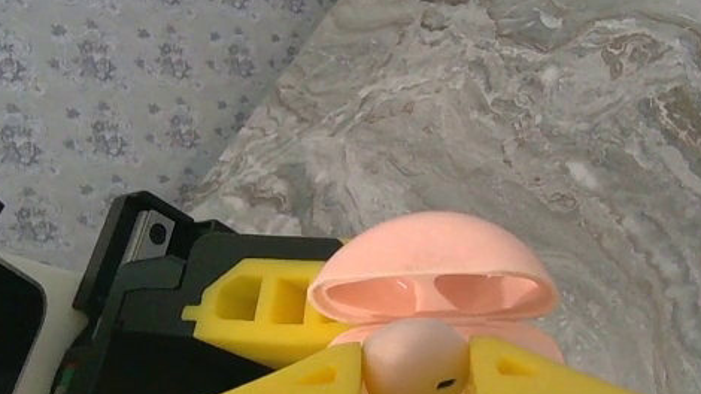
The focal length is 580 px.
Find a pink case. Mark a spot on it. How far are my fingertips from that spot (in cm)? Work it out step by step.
Where the fingertips would meet: at (417, 372), depth ~ 9.3 cm
Pink case: at (457, 269), depth ~ 10.1 cm
Forward = object depth - fingertip depth = 10.1 - 9.3 = 0.8 cm
Right of the fingertips ~ 0.7 cm
Down from the fingertips ~ -1.5 cm
Total distance = sqrt(forward**2 + right**2 + down**2) = sqrt(0.8**2 + 0.7**2 + (-1.5)**2) = 1.8 cm
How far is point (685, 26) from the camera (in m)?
0.459
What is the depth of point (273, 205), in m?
0.588
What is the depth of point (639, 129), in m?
0.425
